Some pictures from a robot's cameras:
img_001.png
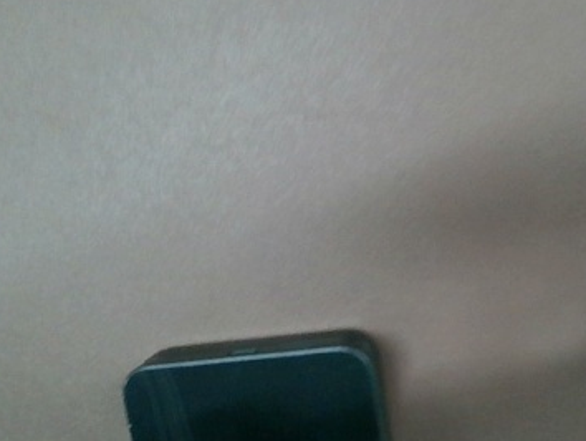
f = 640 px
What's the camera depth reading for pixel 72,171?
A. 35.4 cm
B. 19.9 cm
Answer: B
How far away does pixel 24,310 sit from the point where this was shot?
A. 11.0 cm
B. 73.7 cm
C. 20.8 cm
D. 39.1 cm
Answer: C
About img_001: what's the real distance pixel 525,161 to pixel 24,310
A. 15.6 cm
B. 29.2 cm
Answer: A
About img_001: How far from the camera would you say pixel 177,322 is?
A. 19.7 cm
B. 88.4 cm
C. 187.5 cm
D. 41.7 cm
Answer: A
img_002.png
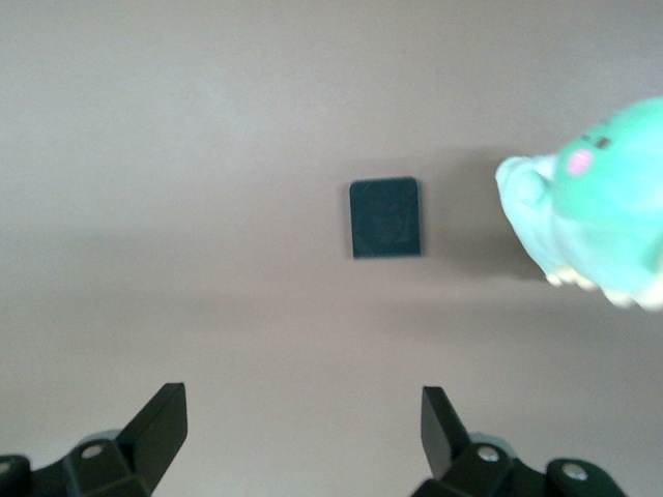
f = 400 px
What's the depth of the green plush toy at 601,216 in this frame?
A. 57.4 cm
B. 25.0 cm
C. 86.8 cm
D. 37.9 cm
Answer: B
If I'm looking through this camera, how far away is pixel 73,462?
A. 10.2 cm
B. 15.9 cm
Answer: A
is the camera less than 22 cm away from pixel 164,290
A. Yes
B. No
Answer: B
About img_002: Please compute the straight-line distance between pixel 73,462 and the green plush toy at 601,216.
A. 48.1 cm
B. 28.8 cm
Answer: B
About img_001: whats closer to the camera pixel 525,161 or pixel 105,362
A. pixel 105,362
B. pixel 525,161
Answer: B
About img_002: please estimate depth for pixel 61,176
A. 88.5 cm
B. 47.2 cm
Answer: B
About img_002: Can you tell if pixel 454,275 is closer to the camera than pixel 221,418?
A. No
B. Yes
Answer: B
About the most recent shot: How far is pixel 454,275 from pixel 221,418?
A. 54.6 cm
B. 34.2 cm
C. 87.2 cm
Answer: B
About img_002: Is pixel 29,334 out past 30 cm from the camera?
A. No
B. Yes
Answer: B
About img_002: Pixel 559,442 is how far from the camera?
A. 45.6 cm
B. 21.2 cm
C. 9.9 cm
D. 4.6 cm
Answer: A
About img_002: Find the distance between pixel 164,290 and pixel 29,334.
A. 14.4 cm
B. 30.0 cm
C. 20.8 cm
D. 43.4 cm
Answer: C
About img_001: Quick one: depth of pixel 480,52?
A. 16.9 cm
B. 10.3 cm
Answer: A
